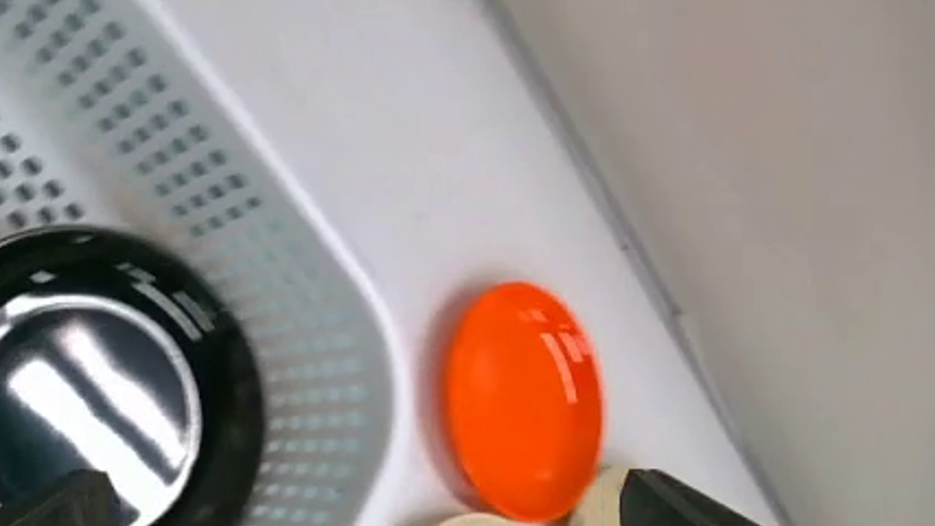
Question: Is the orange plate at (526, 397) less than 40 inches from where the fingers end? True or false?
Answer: true

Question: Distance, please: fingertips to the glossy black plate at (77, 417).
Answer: around 9.0 inches

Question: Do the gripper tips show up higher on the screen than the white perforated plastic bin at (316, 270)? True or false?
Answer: false

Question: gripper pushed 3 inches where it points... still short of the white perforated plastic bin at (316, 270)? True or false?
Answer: true

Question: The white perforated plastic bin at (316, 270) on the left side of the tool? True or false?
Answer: true

